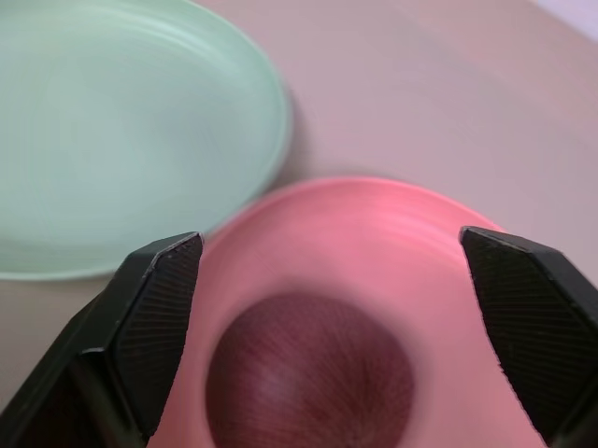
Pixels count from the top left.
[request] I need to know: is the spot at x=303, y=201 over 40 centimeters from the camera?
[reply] No.
